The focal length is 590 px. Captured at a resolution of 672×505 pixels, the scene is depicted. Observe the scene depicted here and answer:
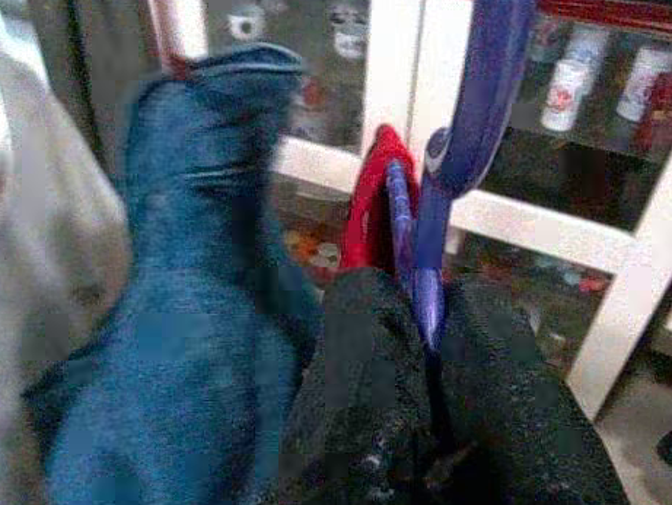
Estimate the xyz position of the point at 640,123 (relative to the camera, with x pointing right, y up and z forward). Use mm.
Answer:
(375, 159, 696)

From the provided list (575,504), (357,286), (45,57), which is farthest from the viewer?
(45,57)

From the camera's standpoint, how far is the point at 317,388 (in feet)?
0.224

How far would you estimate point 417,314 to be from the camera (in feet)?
0.265

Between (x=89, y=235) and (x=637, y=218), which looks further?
(x=637, y=218)

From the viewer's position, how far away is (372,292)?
0.081 metres

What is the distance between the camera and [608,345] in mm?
848

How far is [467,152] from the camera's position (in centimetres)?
6.8

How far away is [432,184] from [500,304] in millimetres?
19

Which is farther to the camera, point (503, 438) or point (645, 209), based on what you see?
point (645, 209)

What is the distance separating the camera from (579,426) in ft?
0.205

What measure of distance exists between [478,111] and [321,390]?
0.036m

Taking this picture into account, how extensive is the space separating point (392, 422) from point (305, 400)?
1.2cm

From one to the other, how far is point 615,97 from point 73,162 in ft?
2.014

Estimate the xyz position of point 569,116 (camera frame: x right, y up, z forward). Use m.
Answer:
(0.301, 0.176, 0.737)

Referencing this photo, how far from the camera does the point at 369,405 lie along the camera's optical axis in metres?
0.063

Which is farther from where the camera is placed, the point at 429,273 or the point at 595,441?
the point at 429,273

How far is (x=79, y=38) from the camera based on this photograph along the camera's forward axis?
1128 millimetres

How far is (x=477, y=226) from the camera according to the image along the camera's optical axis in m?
0.823

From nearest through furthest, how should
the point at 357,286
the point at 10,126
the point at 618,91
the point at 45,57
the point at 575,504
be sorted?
the point at 575,504 → the point at 357,286 → the point at 10,126 → the point at 618,91 → the point at 45,57

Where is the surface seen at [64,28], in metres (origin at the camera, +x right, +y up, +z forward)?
(-0.499, 0.414, 1.107)
